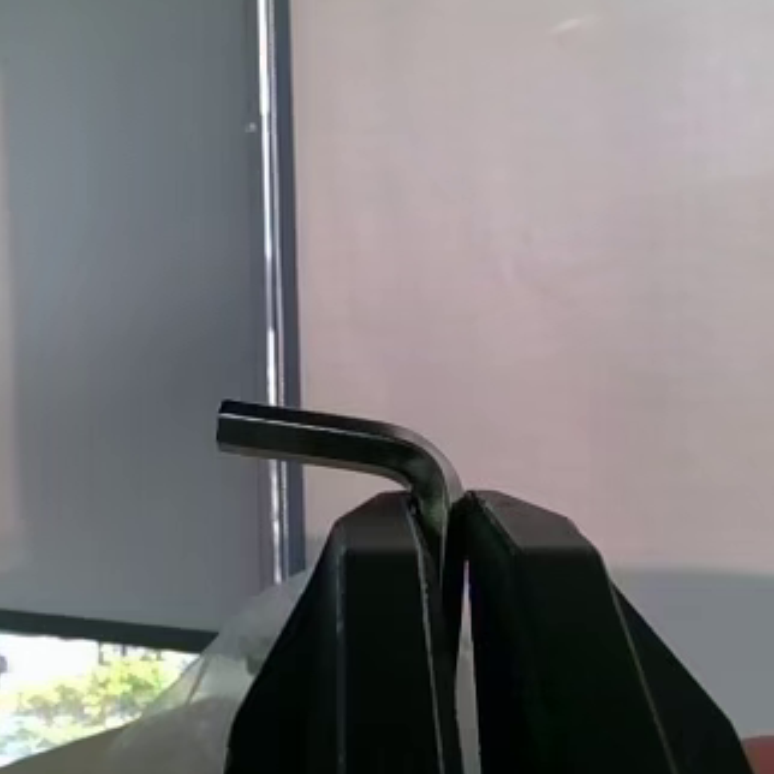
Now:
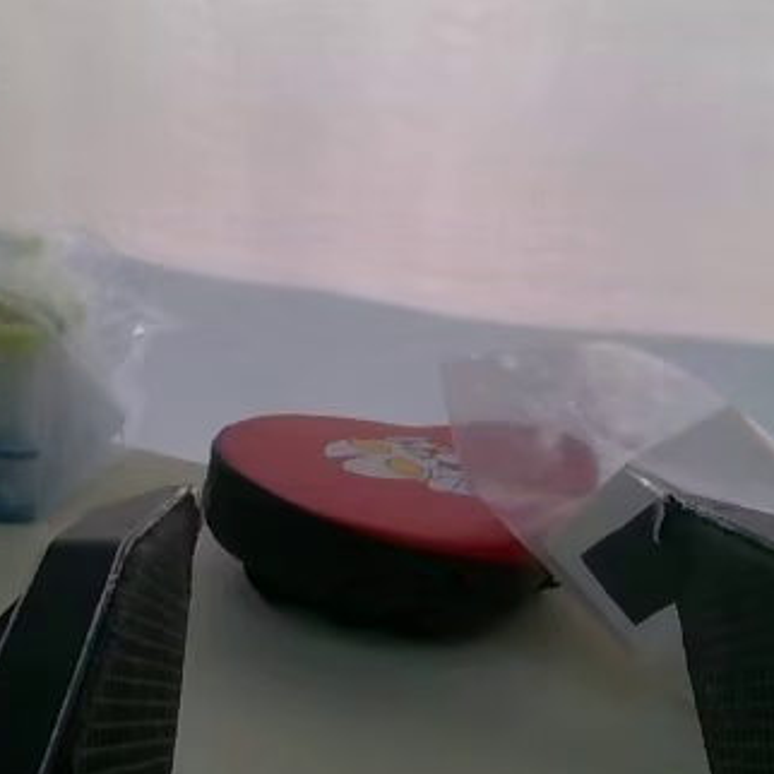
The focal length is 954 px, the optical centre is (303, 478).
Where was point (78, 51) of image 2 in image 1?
[405, 358]
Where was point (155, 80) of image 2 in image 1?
[487, 374]
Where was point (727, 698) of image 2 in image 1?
on the gripper
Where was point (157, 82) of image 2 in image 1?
[490, 376]
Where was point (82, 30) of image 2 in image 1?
[408, 337]
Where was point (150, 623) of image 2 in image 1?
on the gripper
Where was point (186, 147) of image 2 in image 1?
[527, 436]
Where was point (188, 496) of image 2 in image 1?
on the gripper
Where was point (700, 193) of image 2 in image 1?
out of view
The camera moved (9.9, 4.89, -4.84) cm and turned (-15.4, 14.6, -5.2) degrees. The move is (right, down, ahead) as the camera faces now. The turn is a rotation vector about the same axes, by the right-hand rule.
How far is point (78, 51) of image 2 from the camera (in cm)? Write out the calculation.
Match in image 1: (405, 358)
Lens distortion: small
Corrected for the turn = (405, 358) rotated by (15.4, -14.6, 5.2) degrees = (182, 79)
Disparity in x = 182 − 78 = 104 px
Pixels from centre = 182 − 303 = -121 px
Depth = (focal length × move right − pixels from centre × move ahead) ÷ disparity = (954 × 9.9 − (-121) × (-4.84)) ÷ 104 = (9444.6 − 585.64) ÷ 104 = 8858.96 ÷ 104 = 85.2 cm
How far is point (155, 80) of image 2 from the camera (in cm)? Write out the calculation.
Match in image 1: (487, 374)
Lens distortion: small
Corrected for the turn = (487, 374) rotated by (15.4, -14.6, 5.2) degrees = (266, 111)
Disparity in x = 266 − 155 = 111 px
Pixels from centre = 266 − 303 = -37 px
Depth = (focal length × move right − pixels from centre × move ahead) ÷ disparity = (954 × 9.9 − (-37) × (-4.84)) ÷ 111 = (9444.6 − 179.08) ÷ 111 = 9265.52 ÷ 111 = 83.5 cm
